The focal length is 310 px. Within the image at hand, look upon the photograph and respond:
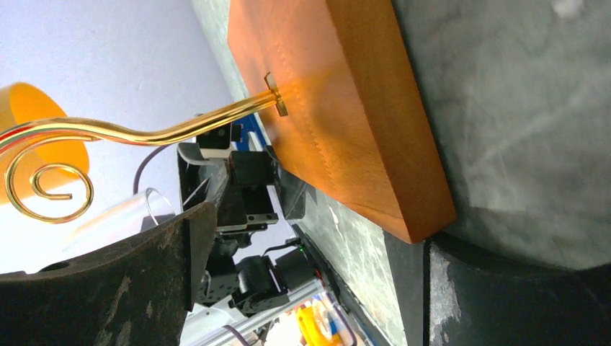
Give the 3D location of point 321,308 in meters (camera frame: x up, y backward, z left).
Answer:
(-0.400, -0.912, -0.031)

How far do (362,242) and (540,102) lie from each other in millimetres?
179

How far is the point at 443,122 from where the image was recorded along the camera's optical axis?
0.090 meters

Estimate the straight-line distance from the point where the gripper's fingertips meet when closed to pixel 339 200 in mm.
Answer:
20

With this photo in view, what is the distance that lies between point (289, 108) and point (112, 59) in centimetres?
66.6

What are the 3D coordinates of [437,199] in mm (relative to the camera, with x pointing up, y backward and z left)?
(-9, -96, -39)

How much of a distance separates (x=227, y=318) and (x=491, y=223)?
0.485 metres

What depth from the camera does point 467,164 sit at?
88 millimetres

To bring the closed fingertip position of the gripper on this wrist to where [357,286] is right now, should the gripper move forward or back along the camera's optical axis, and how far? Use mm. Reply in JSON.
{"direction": "forward", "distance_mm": 175}

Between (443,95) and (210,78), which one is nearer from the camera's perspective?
(443,95)

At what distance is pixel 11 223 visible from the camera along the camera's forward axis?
64.3cm

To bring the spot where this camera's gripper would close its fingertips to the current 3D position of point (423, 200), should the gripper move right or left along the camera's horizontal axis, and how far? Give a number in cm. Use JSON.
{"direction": "right", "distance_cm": 4.0}

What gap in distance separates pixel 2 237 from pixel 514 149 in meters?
0.905

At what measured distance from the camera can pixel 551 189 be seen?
67 millimetres

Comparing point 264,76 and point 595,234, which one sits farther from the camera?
point 264,76

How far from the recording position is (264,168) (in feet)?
1.174

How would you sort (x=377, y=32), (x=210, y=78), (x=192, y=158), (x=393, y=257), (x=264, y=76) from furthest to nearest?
(x=210, y=78)
(x=192, y=158)
(x=264, y=76)
(x=393, y=257)
(x=377, y=32)

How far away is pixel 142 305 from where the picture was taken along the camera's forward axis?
8.4 cm

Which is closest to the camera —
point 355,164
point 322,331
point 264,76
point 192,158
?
point 355,164

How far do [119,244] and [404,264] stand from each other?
95 mm

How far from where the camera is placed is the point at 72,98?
63.3cm

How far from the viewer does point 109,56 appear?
2.096 ft

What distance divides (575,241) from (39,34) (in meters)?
0.837

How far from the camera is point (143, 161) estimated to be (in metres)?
0.681

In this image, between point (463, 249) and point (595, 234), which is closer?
point (595, 234)

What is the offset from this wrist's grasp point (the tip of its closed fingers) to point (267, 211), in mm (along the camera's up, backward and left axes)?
(-26, -197, 42)

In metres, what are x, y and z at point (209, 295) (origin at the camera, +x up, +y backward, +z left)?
(-0.160, -0.400, 0.131)
